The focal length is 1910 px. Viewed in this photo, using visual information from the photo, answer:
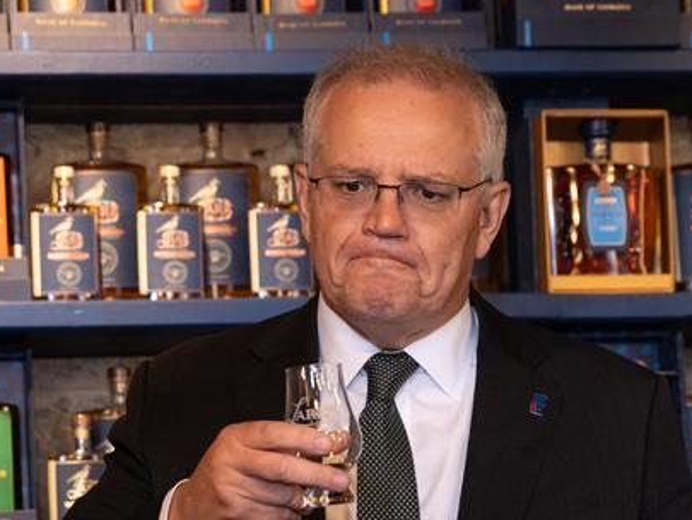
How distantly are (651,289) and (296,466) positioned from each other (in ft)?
4.49

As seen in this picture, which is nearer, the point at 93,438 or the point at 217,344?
the point at 217,344

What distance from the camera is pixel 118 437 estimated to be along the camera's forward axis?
2.00m

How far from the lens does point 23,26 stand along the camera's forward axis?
2779 millimetres

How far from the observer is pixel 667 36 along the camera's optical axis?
9.40 feet

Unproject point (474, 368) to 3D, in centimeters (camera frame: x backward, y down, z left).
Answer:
(-203, 12, -14)

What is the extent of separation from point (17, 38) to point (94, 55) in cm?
12

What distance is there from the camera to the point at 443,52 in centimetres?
203

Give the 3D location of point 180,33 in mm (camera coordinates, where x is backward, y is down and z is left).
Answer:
(-2810, -332, 243)

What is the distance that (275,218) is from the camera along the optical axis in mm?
2859

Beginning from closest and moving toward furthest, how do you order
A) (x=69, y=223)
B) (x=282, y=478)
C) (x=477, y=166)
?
(x=282, y=478)
(x=477, y=166)
(x=69, y=223)

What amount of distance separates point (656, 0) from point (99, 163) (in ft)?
2.88

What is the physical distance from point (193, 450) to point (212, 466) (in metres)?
0.31

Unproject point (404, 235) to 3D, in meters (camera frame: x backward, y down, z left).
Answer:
(-1.89, -0.02, -0.06)

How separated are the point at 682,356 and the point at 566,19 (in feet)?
1.79

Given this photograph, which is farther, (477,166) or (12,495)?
(12,495)

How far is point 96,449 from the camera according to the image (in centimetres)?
288

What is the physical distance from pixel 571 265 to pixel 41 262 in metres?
0.79

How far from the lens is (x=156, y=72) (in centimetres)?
278

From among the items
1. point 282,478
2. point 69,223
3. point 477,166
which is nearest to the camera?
point 282,478

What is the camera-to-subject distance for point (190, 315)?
2749 millimetres

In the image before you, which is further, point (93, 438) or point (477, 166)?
point (93, 438)

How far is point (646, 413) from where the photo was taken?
1.99 metres
